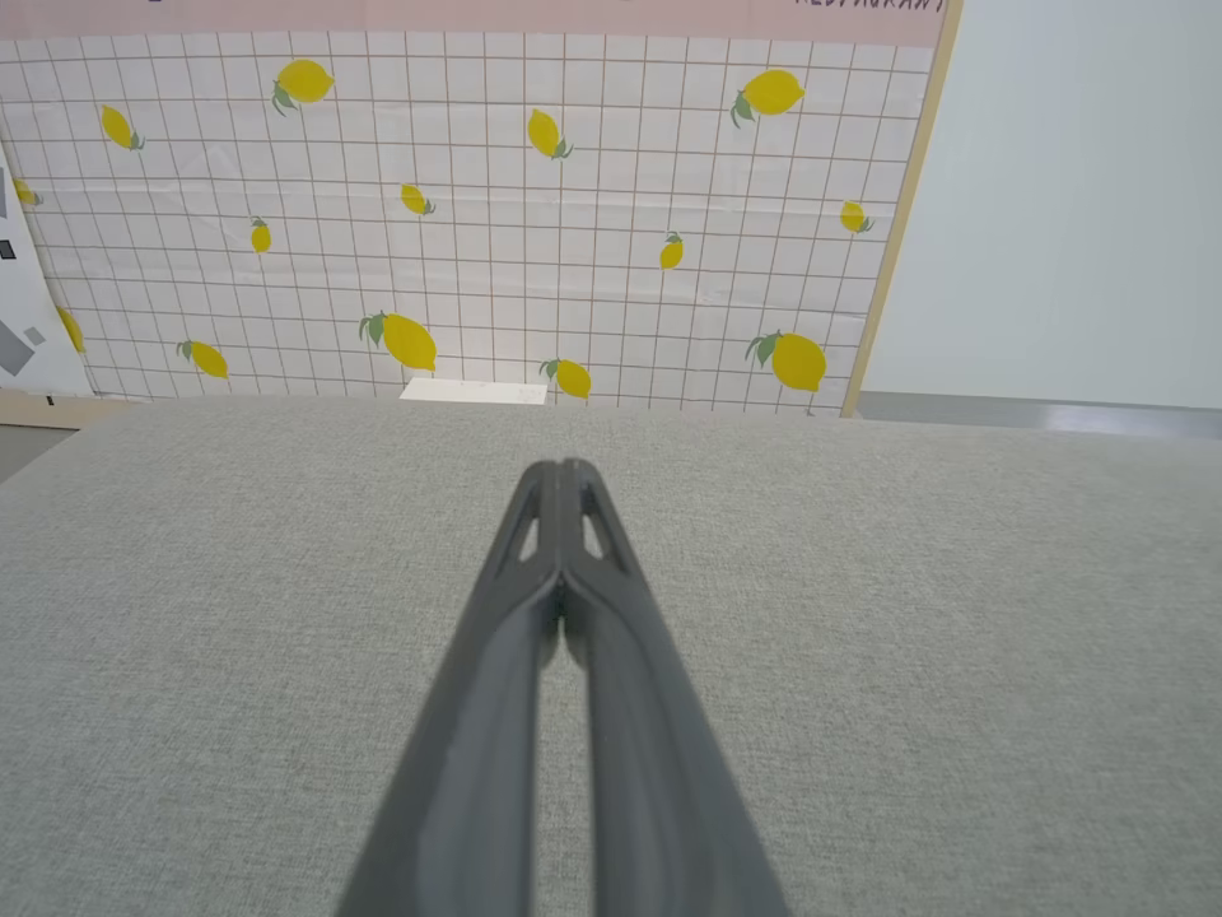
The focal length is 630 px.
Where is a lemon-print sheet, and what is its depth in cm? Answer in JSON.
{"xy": [348, 212], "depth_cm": 87.7}
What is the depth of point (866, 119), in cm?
76.0
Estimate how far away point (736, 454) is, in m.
0.389
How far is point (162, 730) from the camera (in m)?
0.225
